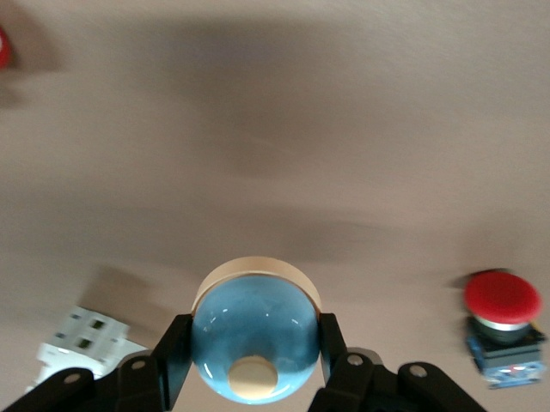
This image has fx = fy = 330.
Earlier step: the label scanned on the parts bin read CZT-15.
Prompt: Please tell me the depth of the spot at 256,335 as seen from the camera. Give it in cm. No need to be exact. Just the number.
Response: 13

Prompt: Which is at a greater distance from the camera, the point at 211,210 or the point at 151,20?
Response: point at 211,210

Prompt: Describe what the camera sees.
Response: A black gripper is at the bottom of the view, with a shiny blue, rounded object with cream parts between its fingers. On the beige surface there is a red-topped push button on the right and a white blocky item at the lower left. Part of something red shows at the left edge near the top.

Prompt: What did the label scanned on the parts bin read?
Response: CZT-15

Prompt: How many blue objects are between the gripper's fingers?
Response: There is one blue object between the fingers.

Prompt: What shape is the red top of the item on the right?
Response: Round, like a mushroom cap

